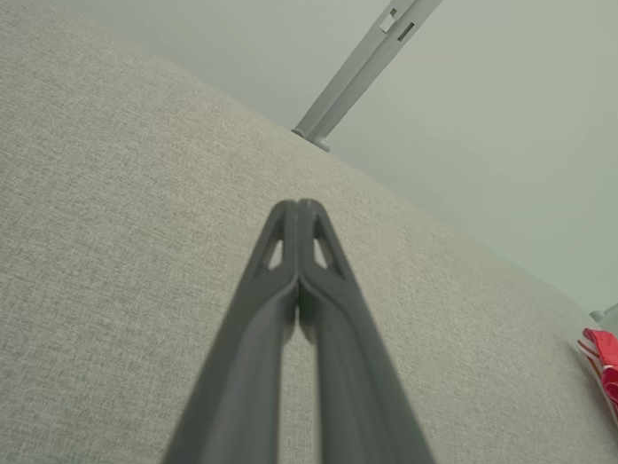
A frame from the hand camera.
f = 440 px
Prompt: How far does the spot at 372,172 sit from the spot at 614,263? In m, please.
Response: around 0.677 metres

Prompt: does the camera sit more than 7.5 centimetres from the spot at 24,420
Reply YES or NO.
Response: YES

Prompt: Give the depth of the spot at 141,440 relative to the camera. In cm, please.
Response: around 18.0 centimetres

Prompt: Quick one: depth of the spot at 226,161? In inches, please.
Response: around 13.0 inches

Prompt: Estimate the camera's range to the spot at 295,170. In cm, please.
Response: around 39.5 centimetres

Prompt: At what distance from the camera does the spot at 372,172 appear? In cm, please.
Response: around 87.5 centimetres

